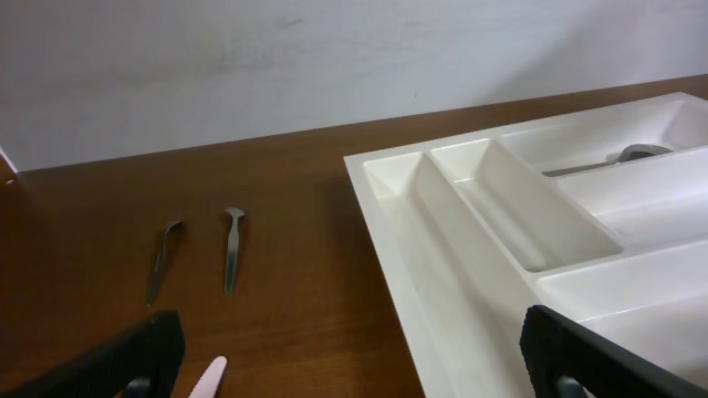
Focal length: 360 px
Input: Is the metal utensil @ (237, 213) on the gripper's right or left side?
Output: left
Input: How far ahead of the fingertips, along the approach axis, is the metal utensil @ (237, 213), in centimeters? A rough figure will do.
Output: approx. 30 cm
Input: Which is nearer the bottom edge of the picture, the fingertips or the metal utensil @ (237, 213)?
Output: the fingertips
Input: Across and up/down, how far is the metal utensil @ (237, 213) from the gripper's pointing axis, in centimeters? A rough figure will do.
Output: left 14 cm, down 13 cm
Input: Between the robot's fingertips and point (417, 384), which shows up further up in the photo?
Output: the robot's fingertips
